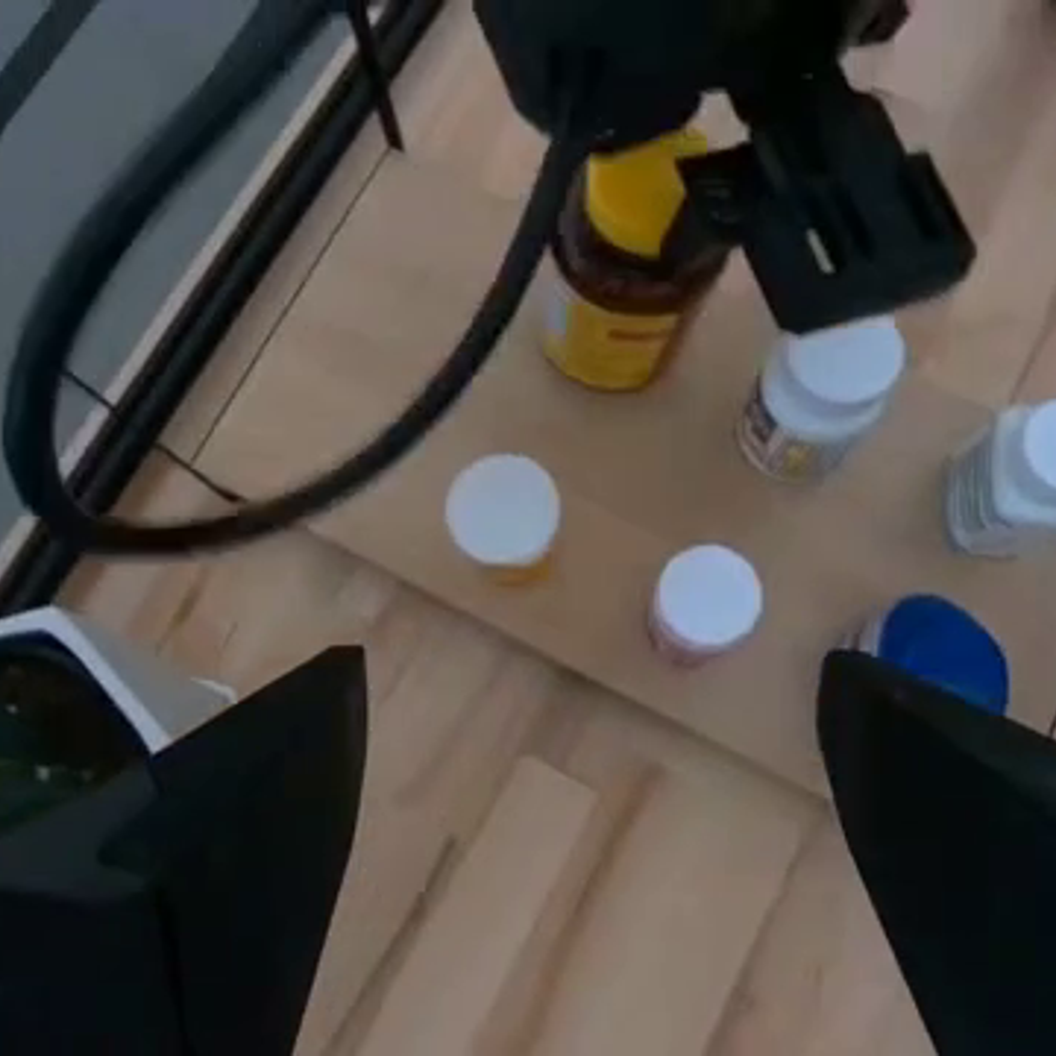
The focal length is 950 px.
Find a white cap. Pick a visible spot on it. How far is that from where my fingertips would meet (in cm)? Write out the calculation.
Where the fingertips would meet: pixel (614, 702), depth ~ 11.0 cm
White cap: pixel (503, 497), depth ~ 37.4 cm
Forward = object depth - fingertip depth = 37.4 - 11.0 = 26.4 cm
Right of the fingertips ~ -1.9 cm
Down from the fingertips ~ -3.5 cm
Total distance = sqrt(forward**2 + right**2 + down**2) = sqrt(26.4**2 + (-1.9)**2 + (-3.5)**2) = 26.7 cm
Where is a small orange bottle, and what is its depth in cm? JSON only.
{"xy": [632, 280], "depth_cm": 34.4}
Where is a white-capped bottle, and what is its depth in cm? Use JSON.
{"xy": [1036, 473], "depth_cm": 35.0}
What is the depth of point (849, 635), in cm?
42.1
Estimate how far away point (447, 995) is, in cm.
43.9
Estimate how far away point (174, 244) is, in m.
0.540
